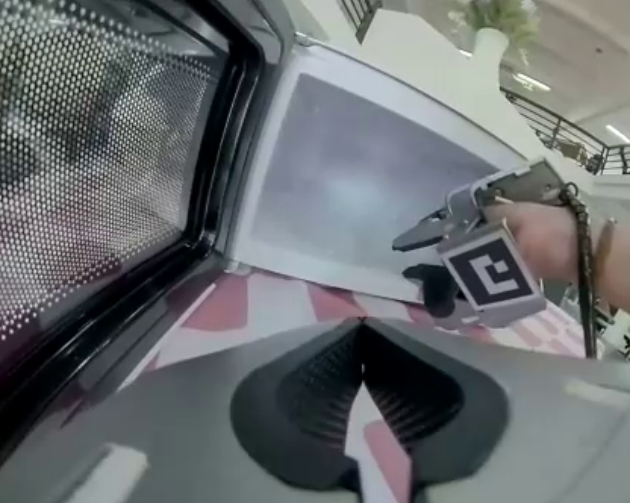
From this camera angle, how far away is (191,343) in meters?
0.178

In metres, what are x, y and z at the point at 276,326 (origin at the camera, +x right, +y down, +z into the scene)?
(-0.037, 0.071, 0.222)

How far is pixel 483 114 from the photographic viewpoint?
9.67 inches

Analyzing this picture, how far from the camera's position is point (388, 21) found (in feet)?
7.227

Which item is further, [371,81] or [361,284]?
[361,284]

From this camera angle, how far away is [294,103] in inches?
7.13

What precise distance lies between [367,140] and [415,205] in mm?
97

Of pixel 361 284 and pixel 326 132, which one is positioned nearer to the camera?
pixel 326 132

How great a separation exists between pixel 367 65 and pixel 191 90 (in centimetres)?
14.7

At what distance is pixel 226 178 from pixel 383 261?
196 millimetres

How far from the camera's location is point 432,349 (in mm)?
75

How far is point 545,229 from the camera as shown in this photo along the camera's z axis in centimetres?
10.9

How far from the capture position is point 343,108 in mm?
183

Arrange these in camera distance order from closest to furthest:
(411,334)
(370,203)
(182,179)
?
(411,334)
(182,179)
(370,203)

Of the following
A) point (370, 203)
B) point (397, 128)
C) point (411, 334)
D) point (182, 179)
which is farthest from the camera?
point (370, 203)

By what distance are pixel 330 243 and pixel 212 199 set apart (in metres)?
0.133

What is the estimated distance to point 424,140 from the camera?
19.5 centimetres

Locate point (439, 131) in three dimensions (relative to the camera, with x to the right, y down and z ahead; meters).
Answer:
(0.122, -0.120, 0.185)

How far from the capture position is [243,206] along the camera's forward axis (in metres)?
0.220

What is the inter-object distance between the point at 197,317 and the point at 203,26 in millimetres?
208

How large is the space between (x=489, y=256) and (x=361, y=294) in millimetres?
197

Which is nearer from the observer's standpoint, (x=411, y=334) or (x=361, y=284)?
(x=411, y=334)

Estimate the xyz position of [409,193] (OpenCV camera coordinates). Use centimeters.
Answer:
(10.5, -6.4, 23.4)
